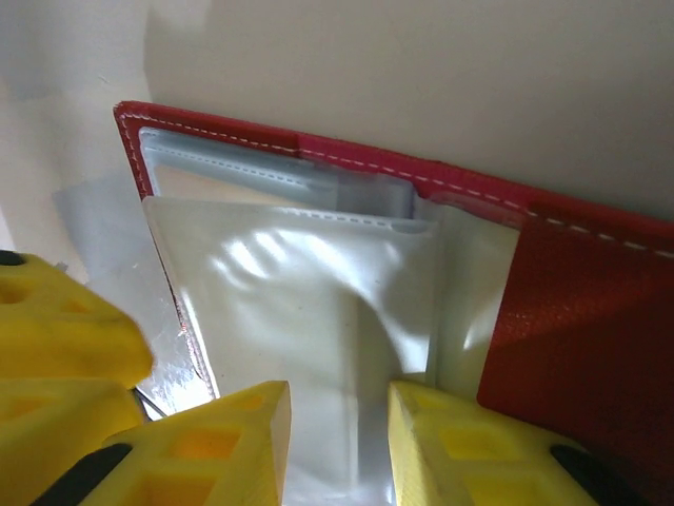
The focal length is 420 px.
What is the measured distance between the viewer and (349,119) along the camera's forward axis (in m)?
0.07

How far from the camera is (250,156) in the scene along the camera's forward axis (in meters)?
0.08

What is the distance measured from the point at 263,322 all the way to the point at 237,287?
10 millimetres

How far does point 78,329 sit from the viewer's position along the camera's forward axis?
0.09m

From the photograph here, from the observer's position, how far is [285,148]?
79 millimetres

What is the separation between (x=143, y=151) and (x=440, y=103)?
70 mm

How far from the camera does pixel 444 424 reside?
0.231ft

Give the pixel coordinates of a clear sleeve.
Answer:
(317, 286)

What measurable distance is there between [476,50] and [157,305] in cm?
15.6

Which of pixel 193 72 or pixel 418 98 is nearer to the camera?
pixel 418 98

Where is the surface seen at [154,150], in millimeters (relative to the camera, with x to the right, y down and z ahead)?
(-41, -23, 93)

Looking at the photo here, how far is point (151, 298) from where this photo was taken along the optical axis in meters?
0.17

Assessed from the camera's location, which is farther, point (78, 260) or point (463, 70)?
point (78, 260)

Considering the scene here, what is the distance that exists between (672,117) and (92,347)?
0.349 feet

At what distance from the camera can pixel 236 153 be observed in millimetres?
84

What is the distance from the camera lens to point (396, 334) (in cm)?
7.8

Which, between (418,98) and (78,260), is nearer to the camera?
(418,98)

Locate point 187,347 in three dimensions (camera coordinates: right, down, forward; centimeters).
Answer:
(-6.1, 3.9, 17.1)
